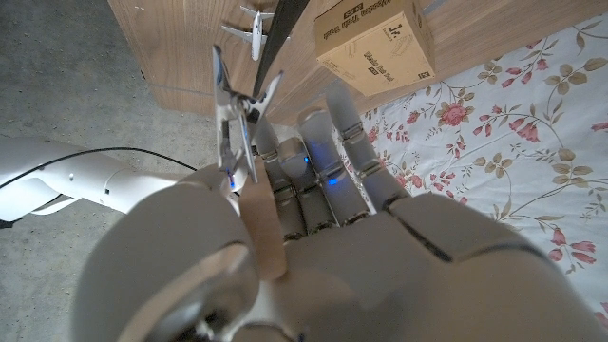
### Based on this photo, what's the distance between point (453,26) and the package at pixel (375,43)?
18.5 cm

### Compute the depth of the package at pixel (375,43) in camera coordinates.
32.4 cm

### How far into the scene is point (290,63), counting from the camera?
50.5 cm

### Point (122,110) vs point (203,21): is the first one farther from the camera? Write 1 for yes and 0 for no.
1

